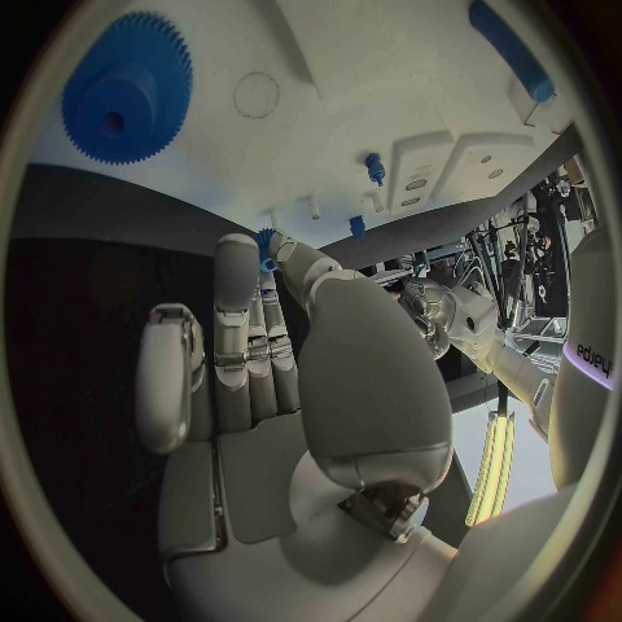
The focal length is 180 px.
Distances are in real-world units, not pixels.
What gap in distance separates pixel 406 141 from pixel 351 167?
0.050 meters

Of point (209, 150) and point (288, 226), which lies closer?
point (209, 150)

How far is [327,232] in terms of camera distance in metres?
0.253

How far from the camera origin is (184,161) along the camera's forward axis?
0.257 feet

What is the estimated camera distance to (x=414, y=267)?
4.581 ft

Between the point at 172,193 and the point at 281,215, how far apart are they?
0.111 metres

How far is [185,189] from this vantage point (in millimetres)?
99

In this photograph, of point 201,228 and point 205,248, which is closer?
point 201,228

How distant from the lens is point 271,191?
0.450 ft

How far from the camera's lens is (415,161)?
0.113m

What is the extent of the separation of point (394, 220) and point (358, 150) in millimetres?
189

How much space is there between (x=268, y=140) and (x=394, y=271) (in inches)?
62.97

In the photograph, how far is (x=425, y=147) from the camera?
3.81 inches

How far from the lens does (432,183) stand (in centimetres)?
14.6

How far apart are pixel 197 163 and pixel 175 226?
0.299 ft

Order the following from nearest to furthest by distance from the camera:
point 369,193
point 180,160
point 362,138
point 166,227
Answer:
1. point 180,160
2. point 362,138
3. point 166,227
4. point 369,193

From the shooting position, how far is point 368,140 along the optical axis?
0.333 ft

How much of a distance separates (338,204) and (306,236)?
77 millimetres

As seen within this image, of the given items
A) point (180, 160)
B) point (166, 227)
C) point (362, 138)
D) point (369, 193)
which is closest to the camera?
point (180, 160)

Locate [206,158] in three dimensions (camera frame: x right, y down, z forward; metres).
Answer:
(-0.063, -0.077, 0.084)

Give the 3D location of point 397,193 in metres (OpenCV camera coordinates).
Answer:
(0.102, -0.105, 0.163)

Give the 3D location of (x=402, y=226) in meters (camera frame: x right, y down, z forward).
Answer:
(0.185, -0.130, 0.290)

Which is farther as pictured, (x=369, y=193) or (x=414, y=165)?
(x=369, y=193)
